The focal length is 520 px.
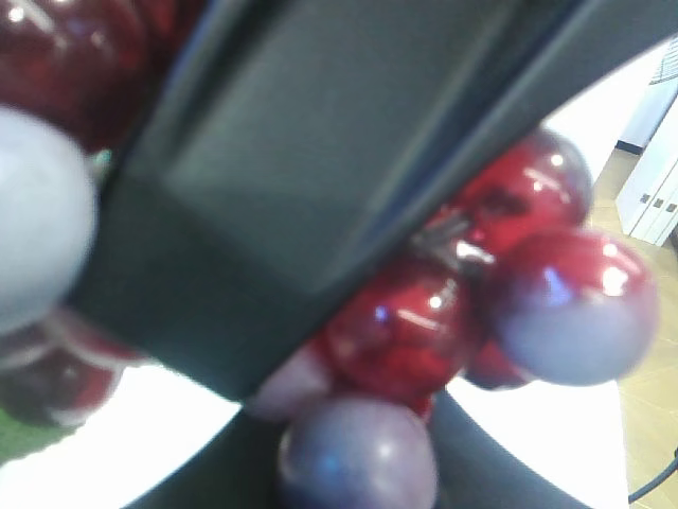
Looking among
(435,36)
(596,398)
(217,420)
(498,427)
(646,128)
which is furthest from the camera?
(646,128)

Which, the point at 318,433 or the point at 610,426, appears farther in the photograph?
the point at 610,426

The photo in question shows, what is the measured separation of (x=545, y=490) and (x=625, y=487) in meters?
0.486

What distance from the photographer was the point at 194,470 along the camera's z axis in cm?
7.0

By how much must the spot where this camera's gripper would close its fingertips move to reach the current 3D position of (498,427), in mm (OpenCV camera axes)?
(142, 141, 356)

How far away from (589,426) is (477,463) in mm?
508

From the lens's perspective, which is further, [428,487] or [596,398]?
[596,398]

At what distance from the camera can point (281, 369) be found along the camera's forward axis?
0.244 feet

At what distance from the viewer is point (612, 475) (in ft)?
1.514

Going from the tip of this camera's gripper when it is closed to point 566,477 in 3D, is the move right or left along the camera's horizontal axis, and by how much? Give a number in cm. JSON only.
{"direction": "right", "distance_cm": 19.1}

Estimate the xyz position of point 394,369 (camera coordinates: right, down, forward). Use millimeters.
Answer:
(8, 18, 72)

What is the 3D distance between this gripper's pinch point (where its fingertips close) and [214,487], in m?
0.058

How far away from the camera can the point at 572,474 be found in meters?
0.452

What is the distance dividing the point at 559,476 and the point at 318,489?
18.35 inches

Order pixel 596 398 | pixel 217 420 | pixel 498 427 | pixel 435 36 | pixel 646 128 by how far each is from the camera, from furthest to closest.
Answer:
pixel 646 128
pixel 596 398
pixel 498 427
pixel 217 420
pixel 435 36

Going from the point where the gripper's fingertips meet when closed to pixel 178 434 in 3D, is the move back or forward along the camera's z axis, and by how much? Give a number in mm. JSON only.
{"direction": "forward", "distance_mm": 280}

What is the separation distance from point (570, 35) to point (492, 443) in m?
0.056

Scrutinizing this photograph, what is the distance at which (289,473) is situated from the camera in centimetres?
6.3

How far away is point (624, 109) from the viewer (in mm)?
1167

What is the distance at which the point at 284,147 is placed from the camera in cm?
5.8

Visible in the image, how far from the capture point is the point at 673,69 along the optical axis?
3.248 meters

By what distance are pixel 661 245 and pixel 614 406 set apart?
10.294 ft

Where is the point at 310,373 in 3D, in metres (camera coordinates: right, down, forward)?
(-0.004, 0.020, 0.075)

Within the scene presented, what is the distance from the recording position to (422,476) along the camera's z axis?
0.062m

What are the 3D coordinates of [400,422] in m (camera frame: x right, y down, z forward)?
(0.008, 0.024, 0.067)

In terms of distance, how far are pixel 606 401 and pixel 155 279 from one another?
58.5 centimetres

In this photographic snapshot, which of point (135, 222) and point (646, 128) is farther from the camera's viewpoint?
point (646, 128)
